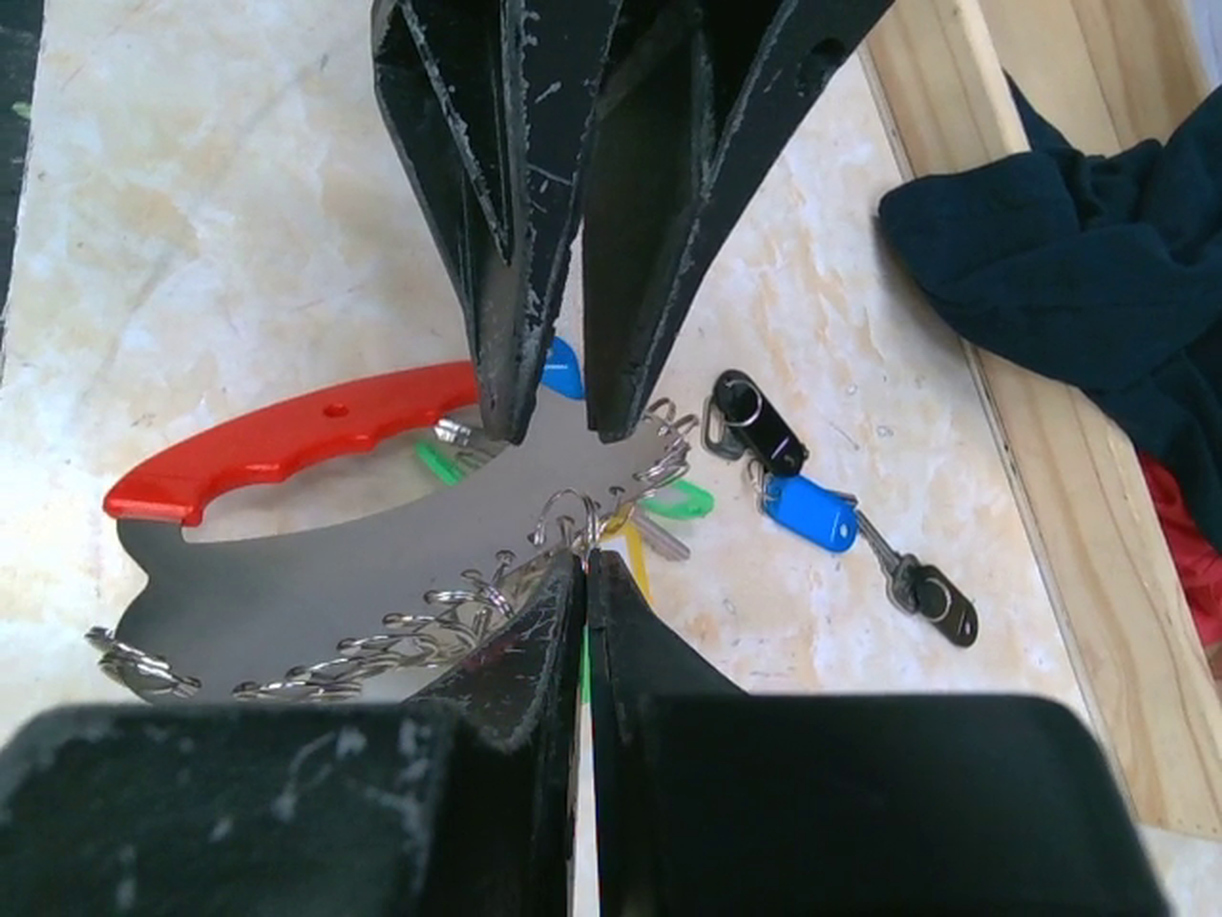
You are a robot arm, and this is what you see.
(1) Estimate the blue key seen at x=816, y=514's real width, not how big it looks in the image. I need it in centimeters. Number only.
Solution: 2.2
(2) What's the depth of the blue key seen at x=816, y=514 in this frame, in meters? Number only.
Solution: 0.297
